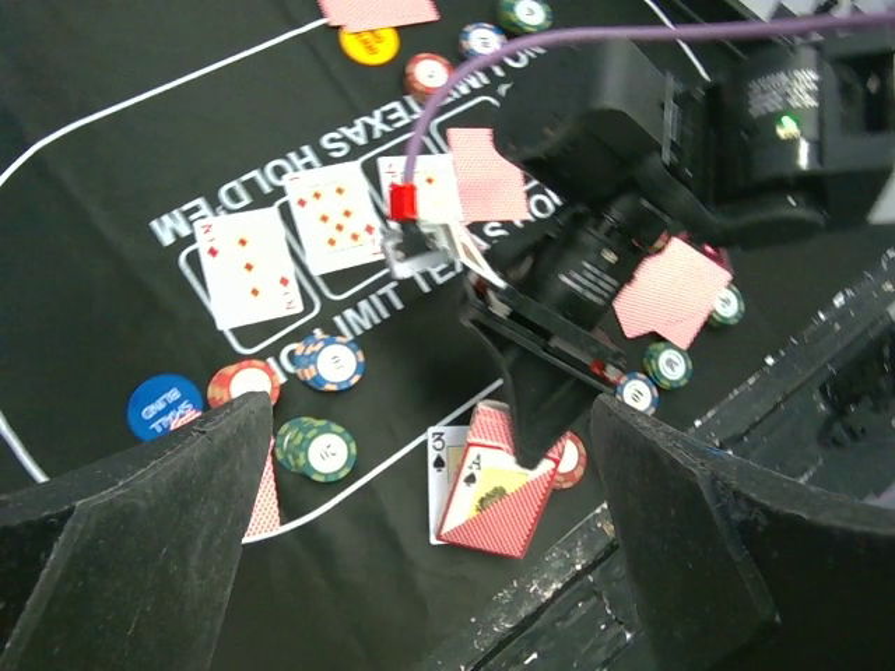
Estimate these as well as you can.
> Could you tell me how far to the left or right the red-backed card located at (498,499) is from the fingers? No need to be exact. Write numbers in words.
Right by forty-five millimetres
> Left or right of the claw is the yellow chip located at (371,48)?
Left
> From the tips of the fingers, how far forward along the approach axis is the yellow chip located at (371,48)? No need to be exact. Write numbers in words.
Four hundred twenty-one millimetres
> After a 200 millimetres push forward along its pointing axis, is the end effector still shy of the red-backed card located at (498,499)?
No
